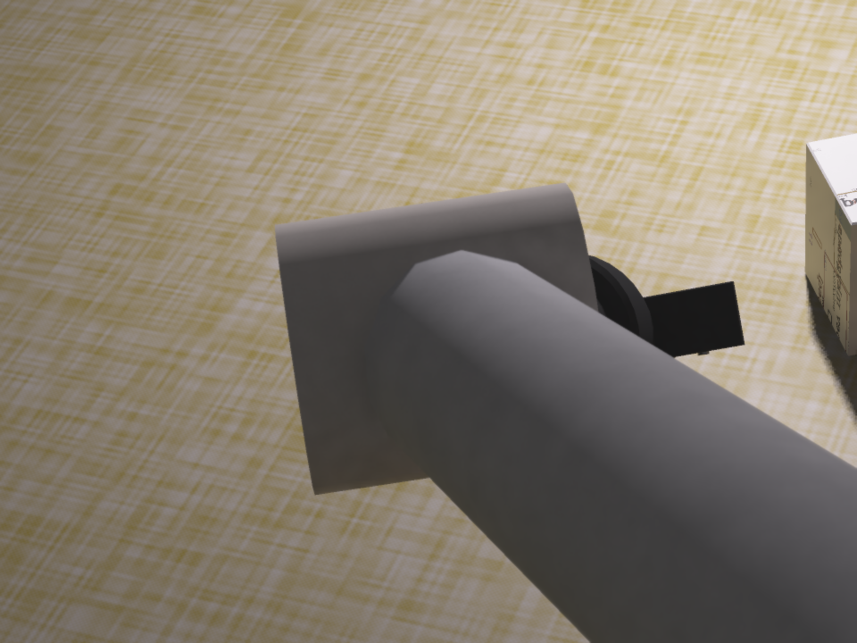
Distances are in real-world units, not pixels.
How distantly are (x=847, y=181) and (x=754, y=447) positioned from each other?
627 mm

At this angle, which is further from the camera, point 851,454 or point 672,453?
point 851,454

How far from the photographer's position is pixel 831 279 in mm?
1116

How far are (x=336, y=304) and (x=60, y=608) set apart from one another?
0.385 metres

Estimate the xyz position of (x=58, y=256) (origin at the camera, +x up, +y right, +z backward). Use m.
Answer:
(0.032, -0.184, -1.226)

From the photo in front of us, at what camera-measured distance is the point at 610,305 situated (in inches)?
34.25

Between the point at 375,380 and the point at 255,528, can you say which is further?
the point at 255,528

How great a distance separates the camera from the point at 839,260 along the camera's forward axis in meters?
1.096

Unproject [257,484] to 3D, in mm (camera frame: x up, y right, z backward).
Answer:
(-72, -75, -1084)

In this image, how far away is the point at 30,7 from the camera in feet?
4.632

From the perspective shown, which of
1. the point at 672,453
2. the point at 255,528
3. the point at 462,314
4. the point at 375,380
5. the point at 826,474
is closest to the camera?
the point at 826,474

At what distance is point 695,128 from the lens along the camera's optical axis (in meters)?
1.261

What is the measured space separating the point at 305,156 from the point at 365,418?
1.929ft

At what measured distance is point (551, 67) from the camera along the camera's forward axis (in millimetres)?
1316

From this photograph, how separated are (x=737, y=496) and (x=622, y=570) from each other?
0.107 feet

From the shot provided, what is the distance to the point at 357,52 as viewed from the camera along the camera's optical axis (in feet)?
4.412

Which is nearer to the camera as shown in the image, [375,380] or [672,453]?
[672,453]

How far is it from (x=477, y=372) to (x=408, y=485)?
48.0cm

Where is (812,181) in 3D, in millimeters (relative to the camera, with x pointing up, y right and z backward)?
(63, 174, -1116)

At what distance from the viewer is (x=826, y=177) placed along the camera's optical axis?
1.094 metres

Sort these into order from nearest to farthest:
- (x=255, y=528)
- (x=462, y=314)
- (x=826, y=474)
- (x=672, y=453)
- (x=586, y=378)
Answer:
(x=826, y=474)
(x=672, y=453)
(x=586, y=378)
(x=462, y=314)
(x=255, y=528)

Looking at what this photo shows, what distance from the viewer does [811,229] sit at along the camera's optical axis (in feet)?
3.727

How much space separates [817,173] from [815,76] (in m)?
0.194
